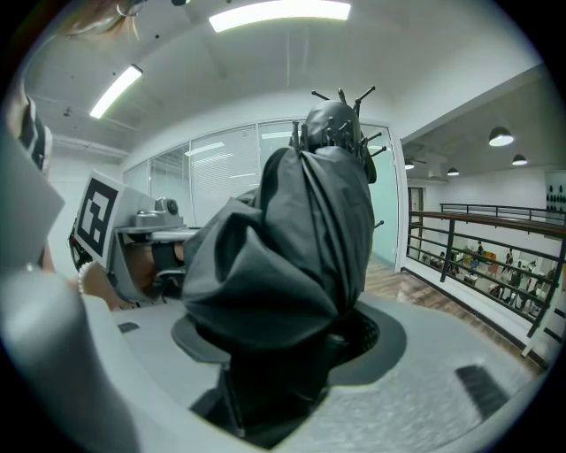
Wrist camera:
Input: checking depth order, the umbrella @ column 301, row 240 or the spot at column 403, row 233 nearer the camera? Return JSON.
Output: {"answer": "umbrella @ column 301, row 240"}
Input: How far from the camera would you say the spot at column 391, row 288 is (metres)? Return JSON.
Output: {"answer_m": 1.39}
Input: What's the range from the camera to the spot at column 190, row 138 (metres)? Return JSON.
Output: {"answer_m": 1.66}
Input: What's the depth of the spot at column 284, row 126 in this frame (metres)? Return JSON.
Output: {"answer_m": 1.60}
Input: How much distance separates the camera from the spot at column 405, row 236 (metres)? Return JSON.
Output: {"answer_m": 1.65}
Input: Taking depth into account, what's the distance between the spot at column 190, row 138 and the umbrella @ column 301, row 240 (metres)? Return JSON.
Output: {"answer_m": 2.59}
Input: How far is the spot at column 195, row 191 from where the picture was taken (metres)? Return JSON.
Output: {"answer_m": 1.75}
